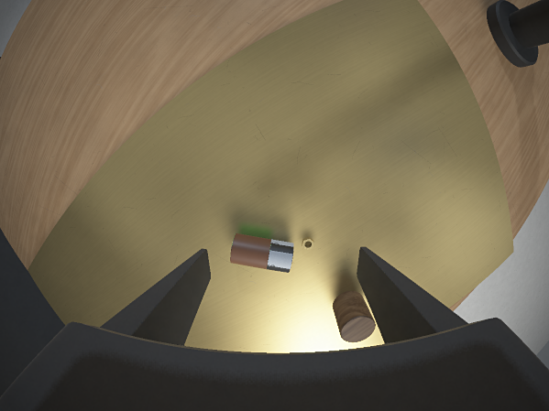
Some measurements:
The nut at x=308, y=246 to point x=413, y=62, how far, in inches? Roughly is fine. Return JSON. Answer: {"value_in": 8}
Tell me how far into the scene the battery at x=261, y=253 sits, measured from the camera. Use inches. Roughly is fine. Return JSON. Answer: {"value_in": 8}
dist the cylinder at x=353, y=317 to point x=336, y=175, in inches? Roughly is fine. Return JSON. Answer: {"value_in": 5}
Distance of point x=518, y=275 relative to the battery at x=261, y=253, in inches? Roughly is fine. Return JSON. Answer: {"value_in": 92}
Depth reading at the cylinder at x=353, y=317, in inches? Roughly is fine. Return JSON. Answer: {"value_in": 7}
How much distance separates the camera from the nut at x=308, y=246, in inches? Roughly is fine. Return JSON. Answer: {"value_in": 8}
I'd like to know which is nearer the camera: point x=159, y=124 or point x=518, y=275. Return JSON. Answer: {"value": "point x=159, y=124"}
